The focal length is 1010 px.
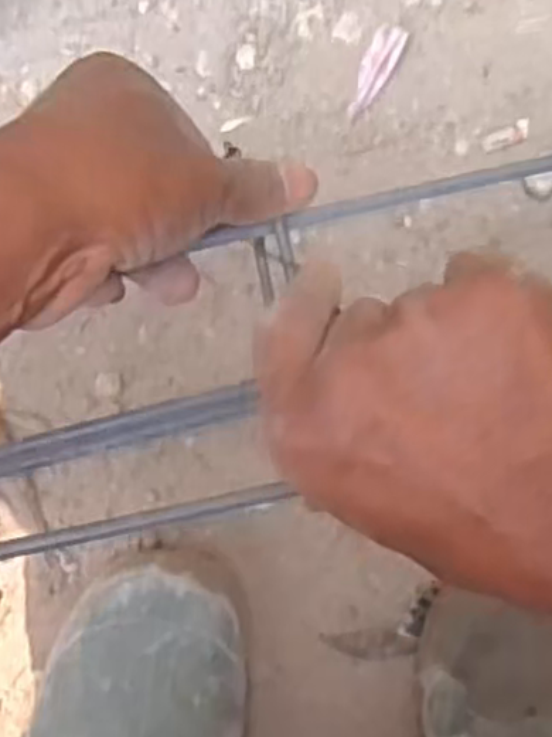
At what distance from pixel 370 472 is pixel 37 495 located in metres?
0.317

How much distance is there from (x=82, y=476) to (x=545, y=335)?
1.111ft

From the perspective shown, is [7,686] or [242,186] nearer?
[242,186]

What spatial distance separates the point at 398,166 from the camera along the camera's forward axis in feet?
1.827

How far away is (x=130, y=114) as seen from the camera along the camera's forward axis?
11.89 inches

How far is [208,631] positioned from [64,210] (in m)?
0.278

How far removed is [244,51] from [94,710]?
354mm

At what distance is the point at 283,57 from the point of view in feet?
1.832

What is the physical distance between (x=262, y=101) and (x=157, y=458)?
20.4 cm

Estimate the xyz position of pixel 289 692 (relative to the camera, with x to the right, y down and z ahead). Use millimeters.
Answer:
(7, 173, 535)

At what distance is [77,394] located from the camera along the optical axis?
54.3 cm

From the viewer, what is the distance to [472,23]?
56.7 centimetres

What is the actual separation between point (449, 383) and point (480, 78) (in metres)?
0.354

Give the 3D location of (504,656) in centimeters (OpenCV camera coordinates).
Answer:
(11.6, 14.6, 50.5)

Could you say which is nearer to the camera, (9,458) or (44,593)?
(9,458)

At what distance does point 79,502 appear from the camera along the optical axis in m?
0.542

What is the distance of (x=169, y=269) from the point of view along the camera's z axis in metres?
0.369

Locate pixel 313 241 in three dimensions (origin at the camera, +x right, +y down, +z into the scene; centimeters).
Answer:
(2.1, -6.9, 55.0)

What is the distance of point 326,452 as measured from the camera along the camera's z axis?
10.54 inches

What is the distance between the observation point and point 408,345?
26.0cm

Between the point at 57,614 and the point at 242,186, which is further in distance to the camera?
the point at 57,614
